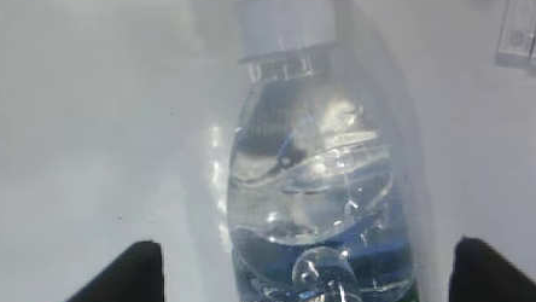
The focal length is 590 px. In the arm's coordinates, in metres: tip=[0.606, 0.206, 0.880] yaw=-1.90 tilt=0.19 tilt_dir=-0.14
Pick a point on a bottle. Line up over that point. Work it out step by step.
Bottle: at (324, 266)
Where the gripper would land: (311, 204)
Offset right in the image ≈ 0.004 m
Offset up in the image ≈ -0.019 m
Image right, in the arm's axes = (cos(yaw), sin(yaw)) = (cos(-1.90), sin(-1.90)) = (-0.323, -0.946)
Image up, in the arm's axes = (-sin(yaw), cos(yaw)) = (0.946, -0.323)
Move = offset right · image right + offset up · image up = 0.004 · (-0.323, -0.946) + (-0.019) · (0.946, -0.323) = (-0.019, 0.002) m
Goal = tip + move = (0.606, 0.206) + (-0.019, 0.002) = (0.587, 0.208) m
Distance to move = √((-0.019)² + 0.002²) = 0.019 m
Lined up before moving (within 0.02 m)? 0.019 < 0.02, so yes
